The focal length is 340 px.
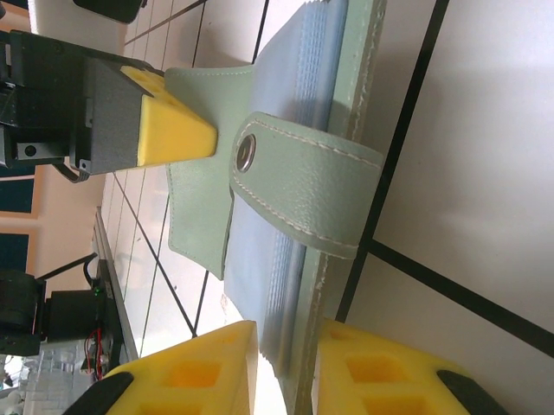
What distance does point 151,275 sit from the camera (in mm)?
292

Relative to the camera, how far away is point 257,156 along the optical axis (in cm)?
8.5

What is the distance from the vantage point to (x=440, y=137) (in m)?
0.081

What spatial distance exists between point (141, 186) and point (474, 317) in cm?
34.3

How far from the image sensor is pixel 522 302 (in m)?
0.064

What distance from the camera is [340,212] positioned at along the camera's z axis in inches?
2.71

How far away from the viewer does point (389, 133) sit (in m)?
0.094

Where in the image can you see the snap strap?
(303, 194)

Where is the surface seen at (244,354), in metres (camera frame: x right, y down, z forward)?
(-0.007, 0.030, 0.070)

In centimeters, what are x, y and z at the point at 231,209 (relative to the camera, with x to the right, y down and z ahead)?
(-2.1, -0.1, 16.3)

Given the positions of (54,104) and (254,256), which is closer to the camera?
(254,256)

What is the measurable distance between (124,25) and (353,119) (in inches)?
7.56

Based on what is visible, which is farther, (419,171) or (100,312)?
(100,312)

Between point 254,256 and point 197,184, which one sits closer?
point 254,256

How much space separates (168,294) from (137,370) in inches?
7.56

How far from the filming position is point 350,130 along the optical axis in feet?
0.235

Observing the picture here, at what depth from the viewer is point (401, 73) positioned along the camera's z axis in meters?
0.092

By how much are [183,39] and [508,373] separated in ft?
0.973
